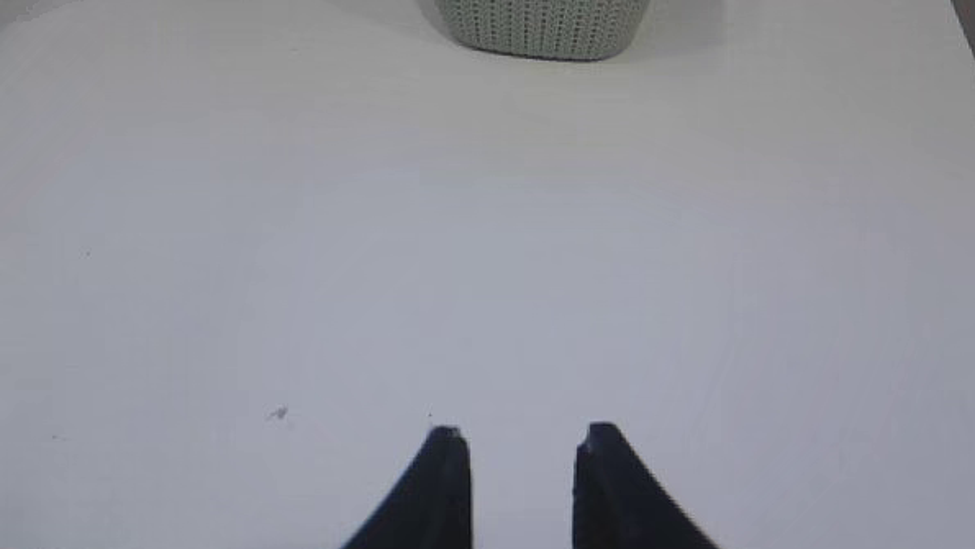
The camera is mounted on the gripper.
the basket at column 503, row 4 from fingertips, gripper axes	Left 0.002 m, up 0.025 m and forward 0.401 m.
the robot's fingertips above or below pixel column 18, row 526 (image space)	Above.
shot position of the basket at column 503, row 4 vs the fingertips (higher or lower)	Higher.
